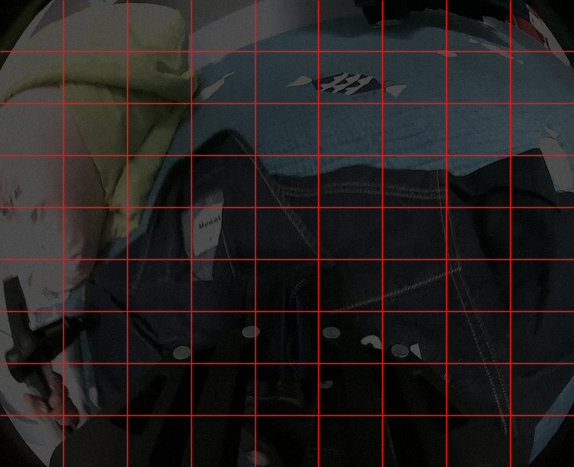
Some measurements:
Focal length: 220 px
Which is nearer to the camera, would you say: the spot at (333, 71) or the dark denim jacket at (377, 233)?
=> the dark denim jacket at (377, 233)
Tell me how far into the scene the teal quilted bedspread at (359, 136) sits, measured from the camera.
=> approx. 203 mm
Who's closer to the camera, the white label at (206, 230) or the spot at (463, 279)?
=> the spot at (463, 279)
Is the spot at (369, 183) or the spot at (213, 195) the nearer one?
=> the spot at (369, 183)
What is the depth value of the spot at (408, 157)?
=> approx. 175 mm
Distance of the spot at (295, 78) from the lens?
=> approx. 297 mm
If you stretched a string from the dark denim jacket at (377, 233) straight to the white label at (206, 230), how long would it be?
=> approx. 154 mm
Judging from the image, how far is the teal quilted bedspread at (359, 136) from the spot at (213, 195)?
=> approx. 164 mm
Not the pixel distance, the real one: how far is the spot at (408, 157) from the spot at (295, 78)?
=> approx. 244 mm
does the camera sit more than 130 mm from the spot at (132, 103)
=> yes
